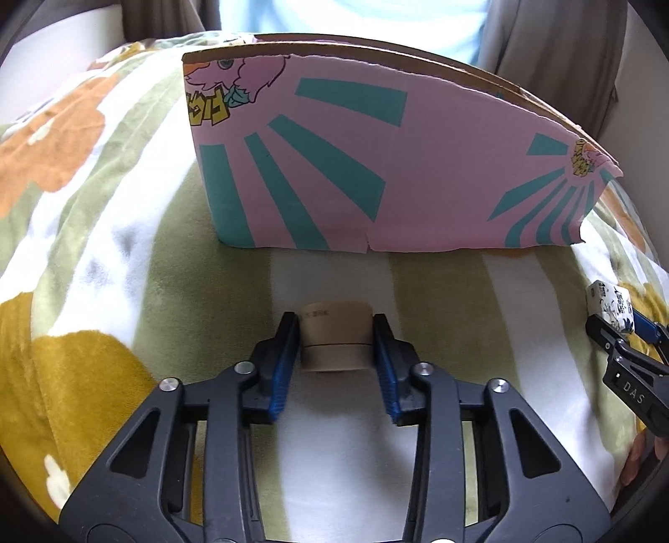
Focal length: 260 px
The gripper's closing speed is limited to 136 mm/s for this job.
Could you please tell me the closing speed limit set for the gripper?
The gripper's closing speed is limited to 136 mm/s.
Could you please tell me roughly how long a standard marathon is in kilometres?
About 42.2 kilometres
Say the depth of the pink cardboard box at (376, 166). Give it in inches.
4.1
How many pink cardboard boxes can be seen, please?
Just one
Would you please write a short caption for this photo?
Gripper holding a small beige cylinder
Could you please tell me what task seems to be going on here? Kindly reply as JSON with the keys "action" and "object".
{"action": "grasping", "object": "small beige cylindrical item"}
